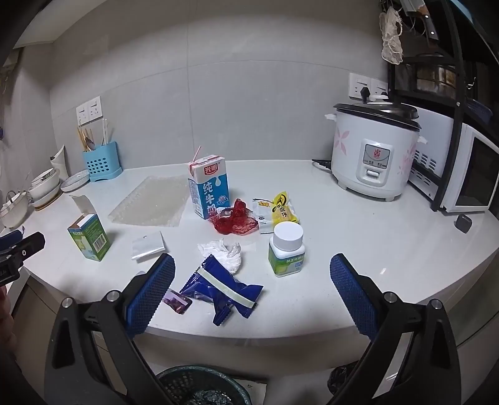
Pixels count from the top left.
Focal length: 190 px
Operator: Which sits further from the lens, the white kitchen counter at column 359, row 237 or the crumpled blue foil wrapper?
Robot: the white kitchen counter
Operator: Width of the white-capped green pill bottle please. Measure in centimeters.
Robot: ~4.5 cm
